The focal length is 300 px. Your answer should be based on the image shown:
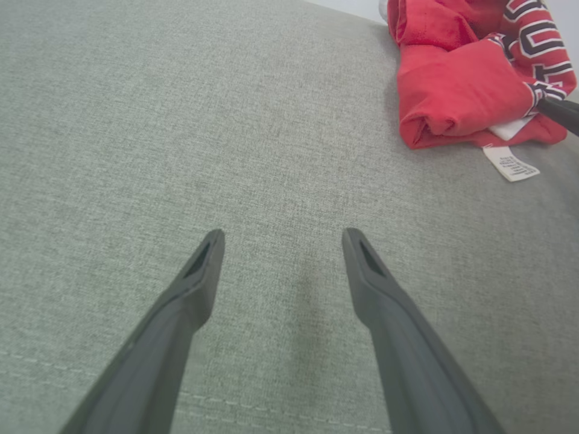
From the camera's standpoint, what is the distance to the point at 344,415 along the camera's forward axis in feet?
0.378

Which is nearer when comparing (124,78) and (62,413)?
(62,413)

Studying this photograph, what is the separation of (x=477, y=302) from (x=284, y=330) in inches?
4.05

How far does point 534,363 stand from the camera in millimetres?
138

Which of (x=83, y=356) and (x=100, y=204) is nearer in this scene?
(x=83, y=356)

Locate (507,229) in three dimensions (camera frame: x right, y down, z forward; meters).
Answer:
(0.132, 0.007, 0.176)

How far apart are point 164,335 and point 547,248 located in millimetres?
217

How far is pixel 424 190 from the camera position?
0.178 m

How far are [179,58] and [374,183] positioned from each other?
6.32 inches

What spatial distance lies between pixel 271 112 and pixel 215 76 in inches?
1.93

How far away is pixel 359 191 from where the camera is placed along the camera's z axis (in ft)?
0.552

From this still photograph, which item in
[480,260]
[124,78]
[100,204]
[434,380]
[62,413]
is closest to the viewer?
[434,380]

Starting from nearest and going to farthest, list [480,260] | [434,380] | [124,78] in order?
1. [434,380]
2. [480,260]
3. [124,78]

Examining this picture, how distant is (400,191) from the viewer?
0.571 ft

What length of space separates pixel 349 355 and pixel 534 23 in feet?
0.944

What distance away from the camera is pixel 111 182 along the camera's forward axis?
143mm

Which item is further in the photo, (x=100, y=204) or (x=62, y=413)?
(x=100, y=204)

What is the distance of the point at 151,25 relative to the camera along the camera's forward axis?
8.97 inches

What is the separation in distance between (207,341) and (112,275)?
52 millimetres

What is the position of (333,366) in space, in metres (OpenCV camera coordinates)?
(0.019, 0.065, 0.123)

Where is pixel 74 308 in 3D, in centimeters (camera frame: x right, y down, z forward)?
(-9.1, 3.8, 11.6)

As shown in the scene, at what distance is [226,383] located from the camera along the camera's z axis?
113 mm

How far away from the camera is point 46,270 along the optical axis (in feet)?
0.393
